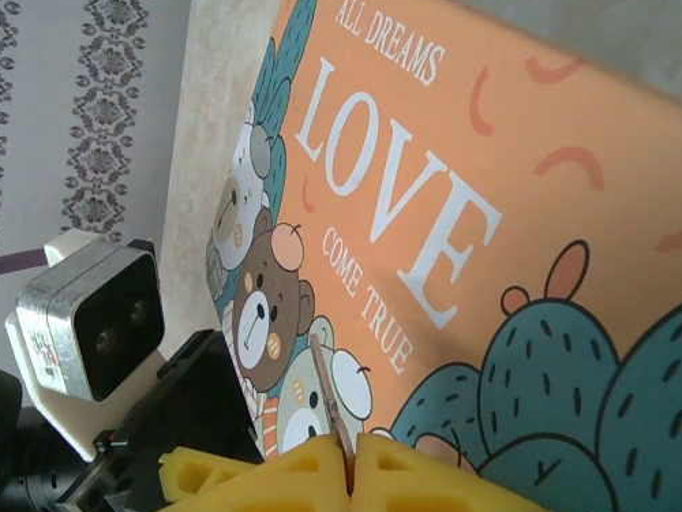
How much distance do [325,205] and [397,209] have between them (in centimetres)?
3.1

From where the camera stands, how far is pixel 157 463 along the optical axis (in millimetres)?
177

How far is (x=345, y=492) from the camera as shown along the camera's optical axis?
7.1 centimetres

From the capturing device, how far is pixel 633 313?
6.5 cm

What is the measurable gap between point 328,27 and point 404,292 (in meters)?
0.079

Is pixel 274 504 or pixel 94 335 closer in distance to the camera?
pixel 274 504

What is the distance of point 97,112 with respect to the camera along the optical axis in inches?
25.44

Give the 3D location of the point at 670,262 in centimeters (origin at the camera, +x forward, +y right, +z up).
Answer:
(6.1, 3.8, -0.1)

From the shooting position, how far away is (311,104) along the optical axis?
0.147 meters

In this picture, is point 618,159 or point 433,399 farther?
point 433,399

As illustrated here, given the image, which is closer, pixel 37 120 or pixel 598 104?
pixel 598 104

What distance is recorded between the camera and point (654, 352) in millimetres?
62

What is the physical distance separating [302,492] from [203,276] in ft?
1.373

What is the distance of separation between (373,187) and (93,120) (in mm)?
627

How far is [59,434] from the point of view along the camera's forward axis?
22.3 centimetres

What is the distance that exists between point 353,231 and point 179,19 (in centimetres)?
66.1

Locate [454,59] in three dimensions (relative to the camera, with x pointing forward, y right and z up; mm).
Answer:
(97, 21, 35)

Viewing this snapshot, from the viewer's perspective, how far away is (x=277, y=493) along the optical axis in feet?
0.232

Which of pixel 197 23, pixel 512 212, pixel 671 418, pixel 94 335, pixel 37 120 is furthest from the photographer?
pixel 37 120

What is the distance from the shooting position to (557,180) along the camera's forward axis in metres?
0.076

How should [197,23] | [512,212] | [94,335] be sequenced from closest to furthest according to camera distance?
1. [512,212]
2. [94,335]
3. [197,23]

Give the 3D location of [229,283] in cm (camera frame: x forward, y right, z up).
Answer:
(19.1, -4.0, -1.0)

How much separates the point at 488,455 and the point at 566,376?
1.9 cm
